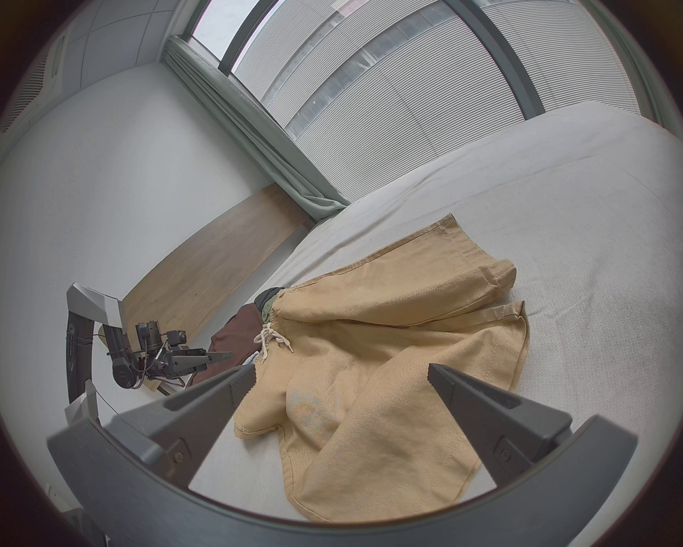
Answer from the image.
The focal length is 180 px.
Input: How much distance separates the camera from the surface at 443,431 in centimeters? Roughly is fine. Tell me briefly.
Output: I'd say 10 centimeters.
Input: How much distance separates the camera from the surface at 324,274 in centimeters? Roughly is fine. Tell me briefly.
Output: I'd say 48 centimeters.
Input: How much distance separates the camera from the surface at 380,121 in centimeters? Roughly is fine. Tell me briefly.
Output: I'd say 84 centimeters.
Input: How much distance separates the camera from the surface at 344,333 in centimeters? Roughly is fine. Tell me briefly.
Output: I'd say 25 centimeters.
